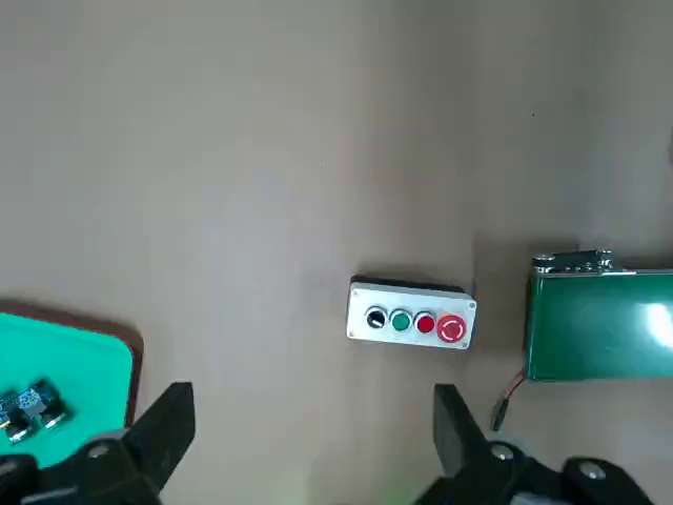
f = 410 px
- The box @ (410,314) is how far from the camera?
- The camera is 0.546 meters from the box @ (410,314).
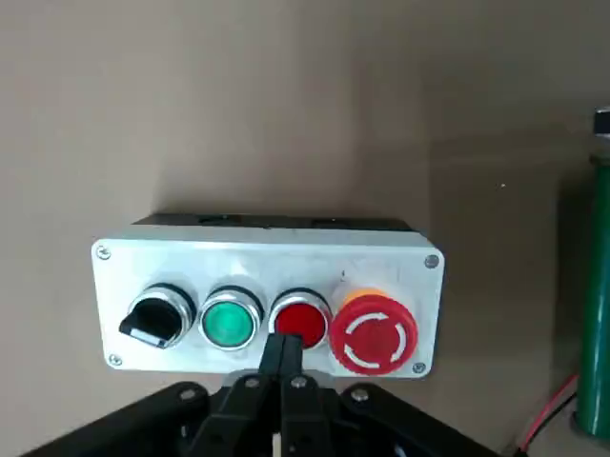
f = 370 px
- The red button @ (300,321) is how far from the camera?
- The camera is 0.170 meters from the red button @ (300,321).
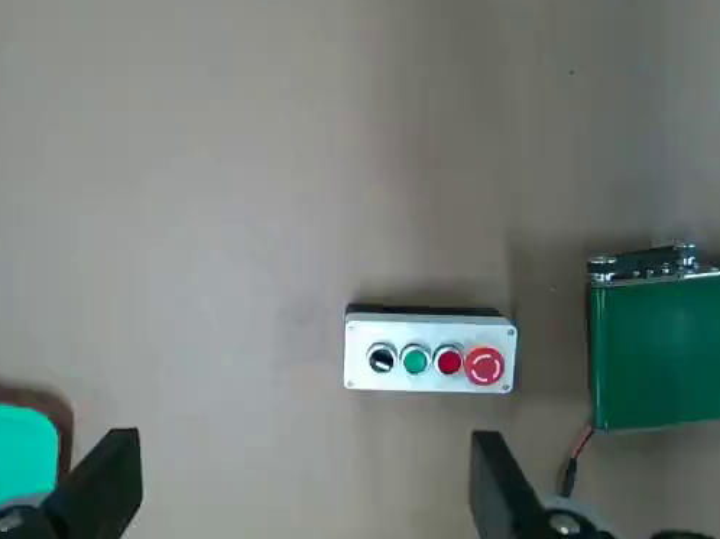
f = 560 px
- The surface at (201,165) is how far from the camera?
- The camera is 0.585 meters from the surface at (201,165).
